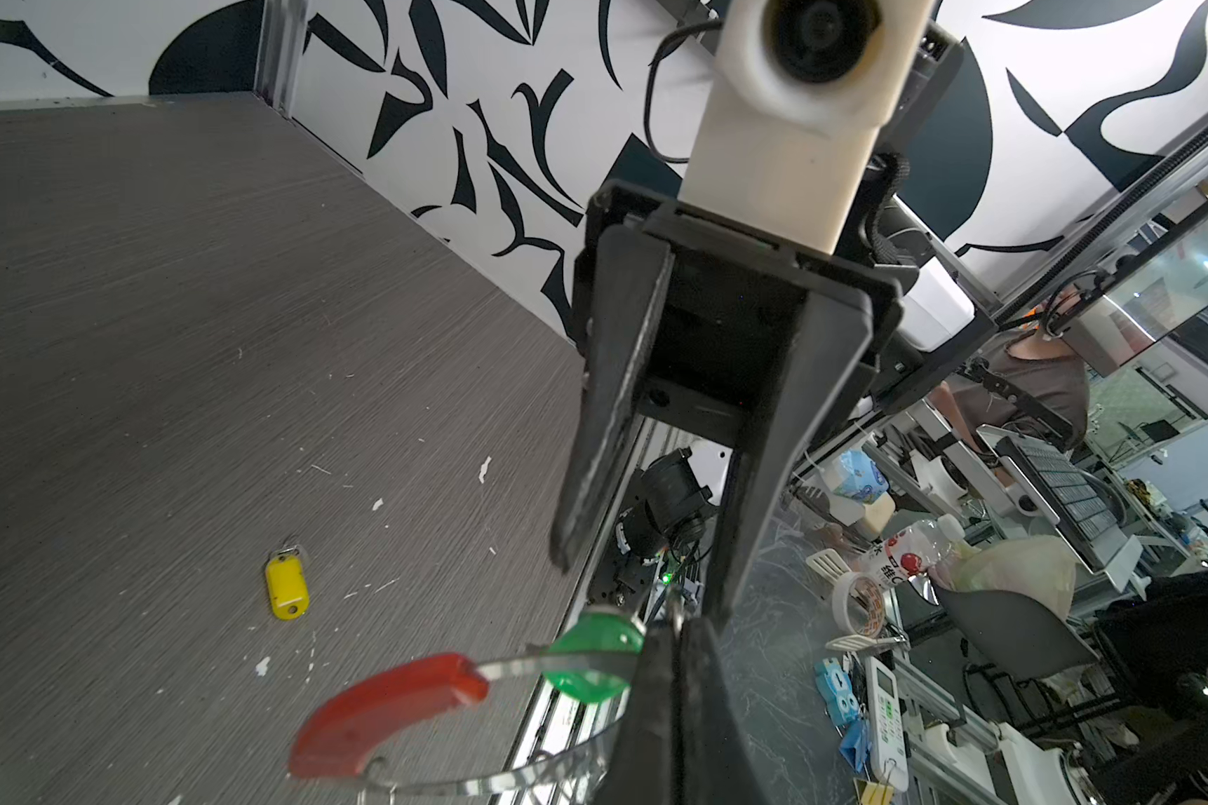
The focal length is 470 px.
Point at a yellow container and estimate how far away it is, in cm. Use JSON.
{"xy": [285, 581], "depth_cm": 36.2}
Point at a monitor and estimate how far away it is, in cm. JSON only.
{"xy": [1202, 260], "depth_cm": 51.8}
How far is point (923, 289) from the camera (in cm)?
33.6
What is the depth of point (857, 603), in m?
0.755
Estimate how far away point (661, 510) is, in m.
0.502
